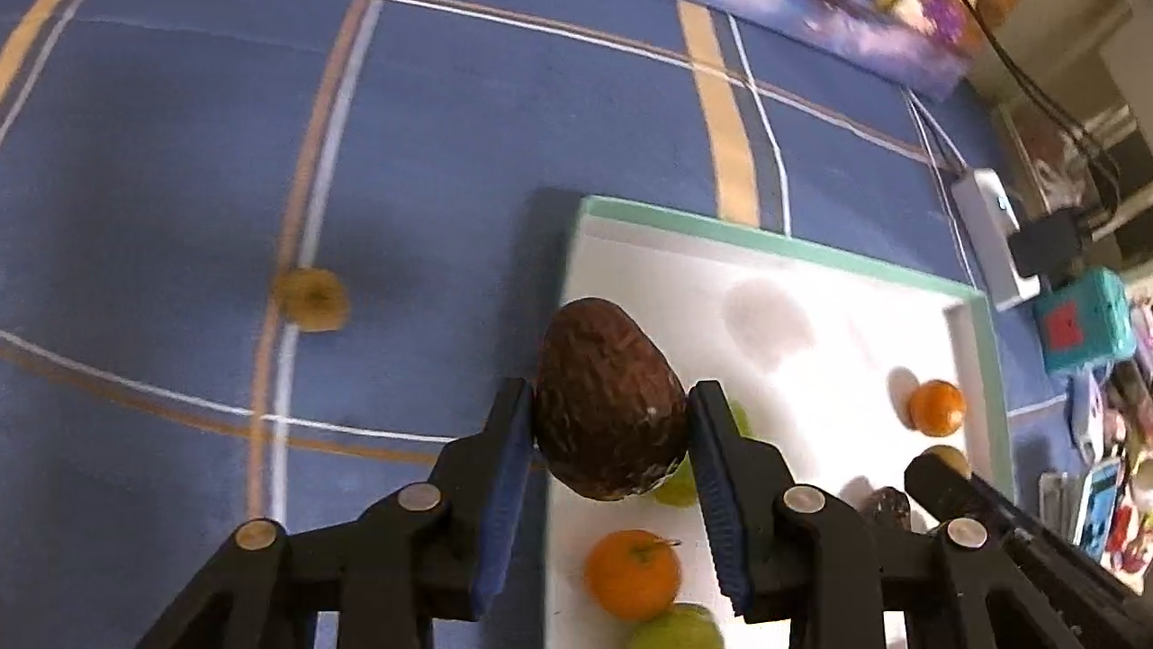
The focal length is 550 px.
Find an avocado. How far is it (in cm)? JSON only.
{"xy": [608, 402], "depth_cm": 10.5}
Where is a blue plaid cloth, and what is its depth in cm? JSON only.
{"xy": [144, 155], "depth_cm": 18.2}
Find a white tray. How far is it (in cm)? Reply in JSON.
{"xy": [856, 263], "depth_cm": 27.5}
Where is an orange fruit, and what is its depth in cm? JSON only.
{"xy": [633, 573], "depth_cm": 16.5}
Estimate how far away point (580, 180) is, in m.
0.26
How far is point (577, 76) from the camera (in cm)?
28.7
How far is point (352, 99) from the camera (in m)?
0.23
